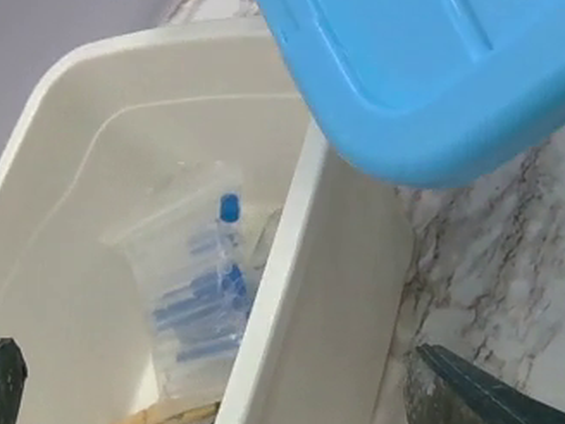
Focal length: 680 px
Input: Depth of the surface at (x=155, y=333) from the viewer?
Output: 448 mm
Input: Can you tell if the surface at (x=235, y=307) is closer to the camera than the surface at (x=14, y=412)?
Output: no
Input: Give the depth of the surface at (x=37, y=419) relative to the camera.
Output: 430 mm
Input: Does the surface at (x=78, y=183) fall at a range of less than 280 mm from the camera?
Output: no
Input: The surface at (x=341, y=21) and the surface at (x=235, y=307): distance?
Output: 226 mm
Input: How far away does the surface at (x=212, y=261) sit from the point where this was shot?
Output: 437 mm
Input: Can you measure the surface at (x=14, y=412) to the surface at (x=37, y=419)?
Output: 321 mm
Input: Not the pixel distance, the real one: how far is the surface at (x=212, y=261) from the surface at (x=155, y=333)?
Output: 65 mm
